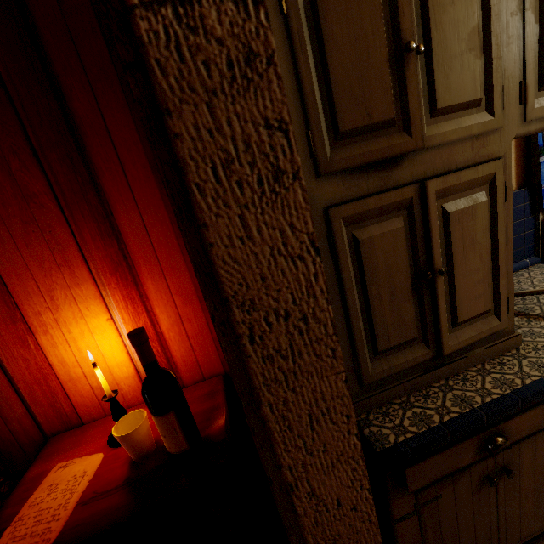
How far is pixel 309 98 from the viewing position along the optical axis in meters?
0.67

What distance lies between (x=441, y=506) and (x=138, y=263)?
1391 mm

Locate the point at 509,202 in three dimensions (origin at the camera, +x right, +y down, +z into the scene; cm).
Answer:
(77, -22, 88)

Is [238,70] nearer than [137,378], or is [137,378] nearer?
[238,70]

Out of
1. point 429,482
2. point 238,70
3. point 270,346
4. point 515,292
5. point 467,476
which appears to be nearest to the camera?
point 238,70

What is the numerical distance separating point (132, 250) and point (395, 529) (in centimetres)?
136

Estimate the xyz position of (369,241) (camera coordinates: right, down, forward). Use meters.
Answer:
(0.28, -0.09, 0.79)

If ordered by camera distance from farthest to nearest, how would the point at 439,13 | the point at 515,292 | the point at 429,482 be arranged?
the point at 515,292 → the point at 429,482 → the point at 439,13

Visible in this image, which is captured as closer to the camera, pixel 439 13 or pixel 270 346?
pixel 270 346

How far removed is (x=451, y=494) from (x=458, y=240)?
2.70 feet

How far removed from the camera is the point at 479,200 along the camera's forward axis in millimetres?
838

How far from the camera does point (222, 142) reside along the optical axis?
19.4 inches

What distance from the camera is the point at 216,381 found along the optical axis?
4.17 ft

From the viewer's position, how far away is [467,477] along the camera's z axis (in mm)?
883

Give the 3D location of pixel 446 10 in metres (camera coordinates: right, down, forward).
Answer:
(0.45, -0.67, 0.70)

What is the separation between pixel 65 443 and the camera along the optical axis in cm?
113

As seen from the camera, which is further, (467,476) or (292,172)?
(467,476)

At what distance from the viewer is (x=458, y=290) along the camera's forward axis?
0.88 meters

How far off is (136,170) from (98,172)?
137 millimetres

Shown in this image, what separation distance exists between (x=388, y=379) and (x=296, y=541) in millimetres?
655

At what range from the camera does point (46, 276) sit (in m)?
1.07

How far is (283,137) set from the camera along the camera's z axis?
515 mm

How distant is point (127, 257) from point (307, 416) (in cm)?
92
